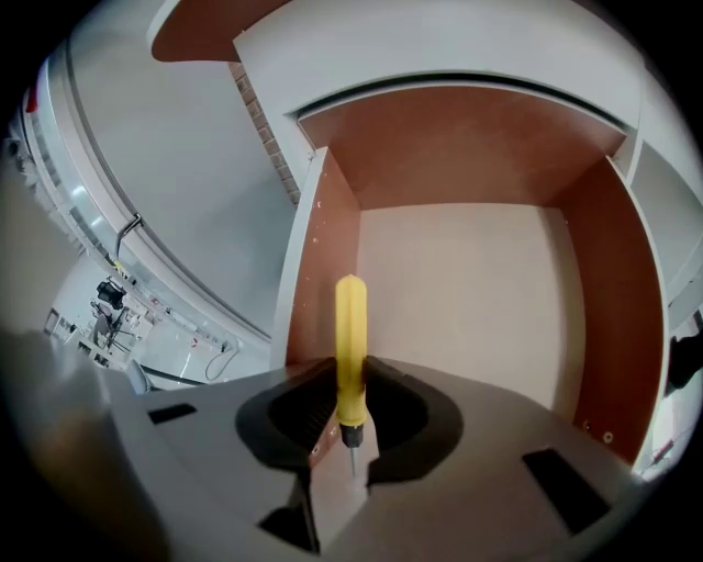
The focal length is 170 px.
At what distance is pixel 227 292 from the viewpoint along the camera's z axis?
39.8cm

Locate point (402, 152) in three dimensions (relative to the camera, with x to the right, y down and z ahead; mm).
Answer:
(44, -108, 119)

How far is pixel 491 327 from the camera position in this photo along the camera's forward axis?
12.6 cm

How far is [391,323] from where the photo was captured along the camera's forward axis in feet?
0.521

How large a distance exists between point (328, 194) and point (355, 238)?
6.4 centimetres

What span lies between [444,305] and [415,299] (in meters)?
0.028

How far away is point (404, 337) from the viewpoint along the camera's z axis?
0.151 m

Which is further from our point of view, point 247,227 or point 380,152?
point 247,227

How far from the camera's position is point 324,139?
11.2cm

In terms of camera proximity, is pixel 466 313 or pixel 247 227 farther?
pixel 247 227

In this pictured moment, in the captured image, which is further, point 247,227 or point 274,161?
point 274,161

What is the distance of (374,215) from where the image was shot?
0.196 metres

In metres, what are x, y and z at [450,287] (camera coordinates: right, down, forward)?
(0.097, 0.008, 0.148)

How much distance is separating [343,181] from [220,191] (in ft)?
1.442

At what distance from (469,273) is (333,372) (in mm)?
152

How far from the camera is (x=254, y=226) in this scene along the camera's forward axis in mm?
491

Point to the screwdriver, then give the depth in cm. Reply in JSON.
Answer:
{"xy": [348, 334], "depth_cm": 10.6}

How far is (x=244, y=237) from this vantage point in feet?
1.488

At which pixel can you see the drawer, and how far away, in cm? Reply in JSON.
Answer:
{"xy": [472, 285], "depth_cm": 14.1}
